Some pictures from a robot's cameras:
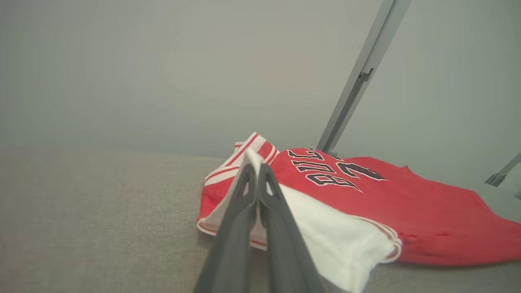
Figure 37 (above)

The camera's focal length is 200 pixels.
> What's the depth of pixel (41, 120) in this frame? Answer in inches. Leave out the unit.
17.4
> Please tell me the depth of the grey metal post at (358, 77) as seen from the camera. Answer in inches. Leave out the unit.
21.4
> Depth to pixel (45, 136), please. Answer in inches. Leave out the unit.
17.8
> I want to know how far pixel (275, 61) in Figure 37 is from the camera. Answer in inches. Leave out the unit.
18.6
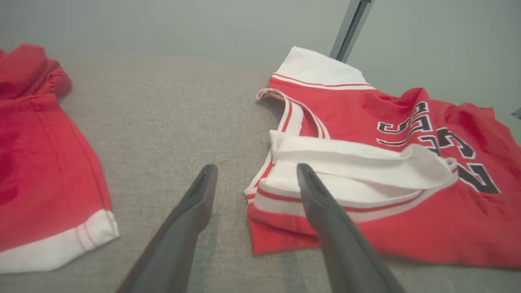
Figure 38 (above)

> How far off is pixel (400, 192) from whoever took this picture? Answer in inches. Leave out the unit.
5.3
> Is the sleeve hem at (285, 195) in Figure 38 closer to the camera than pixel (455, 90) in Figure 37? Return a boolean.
true
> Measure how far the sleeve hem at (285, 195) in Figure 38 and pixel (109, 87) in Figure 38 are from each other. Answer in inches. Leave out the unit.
9.2
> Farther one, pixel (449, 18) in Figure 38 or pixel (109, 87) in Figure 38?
pixel (449, 18) in Figure 38
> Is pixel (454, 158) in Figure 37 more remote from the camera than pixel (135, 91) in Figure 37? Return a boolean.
true
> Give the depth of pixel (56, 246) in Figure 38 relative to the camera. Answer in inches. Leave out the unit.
4.0
